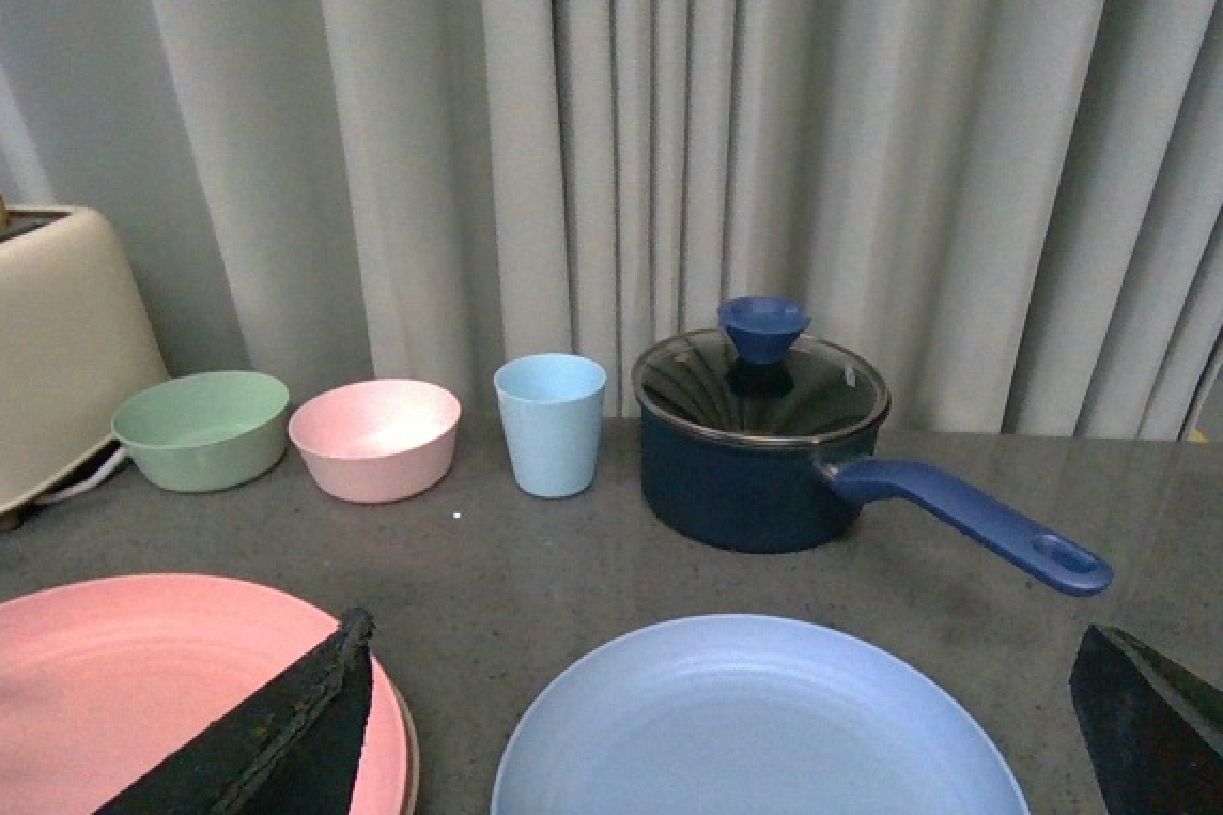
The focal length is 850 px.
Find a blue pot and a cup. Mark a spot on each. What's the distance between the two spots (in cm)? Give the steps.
Blue pot: pixel (755, 471), depth: about 51.1 cm
Cup: pixel (552, 424), depth: about 57.0 cm
Gap across the image: about 13.1 cm
Depth gap = 57.0 - 51.1 = 5.9 cm
Total distance = sqrt(gap across the image^2 + depth gap^2) = sqrt(13.1^2 + 5.9^2) = 14.4 cm
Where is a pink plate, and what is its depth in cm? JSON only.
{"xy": [110, 717], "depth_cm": 41.3}
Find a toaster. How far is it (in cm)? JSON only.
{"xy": [24, 364], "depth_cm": 56.0}
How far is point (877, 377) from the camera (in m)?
0.574
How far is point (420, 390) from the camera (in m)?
0.667
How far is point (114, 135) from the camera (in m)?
0.637
